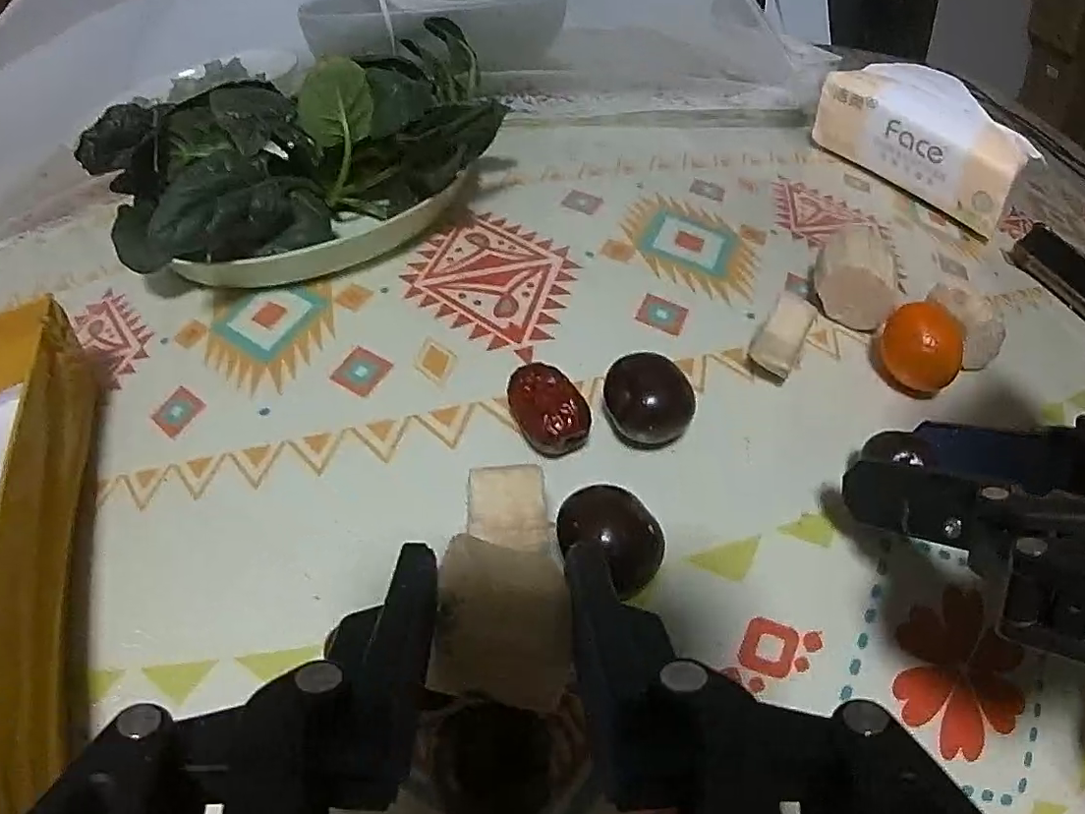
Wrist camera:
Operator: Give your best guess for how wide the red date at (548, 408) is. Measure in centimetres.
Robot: Side to side, the width of the red date at (548, 408) is about 2.1 cm.
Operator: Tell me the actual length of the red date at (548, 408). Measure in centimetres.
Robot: The overall length of the red date at (548, 408) works out to 3.0 cm.
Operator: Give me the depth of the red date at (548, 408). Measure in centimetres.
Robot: From where the picture was taken, the red date at (548, 408) is about 17.3 cm away.
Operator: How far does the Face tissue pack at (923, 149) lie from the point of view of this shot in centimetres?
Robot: Along the camera's viewing axis, the Face tissue pack at (923, 149) is 27.2 cm out.
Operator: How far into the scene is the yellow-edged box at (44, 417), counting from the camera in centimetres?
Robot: The range from the camera to the yellow-edged box at (44, 417) is 15.4 cm.
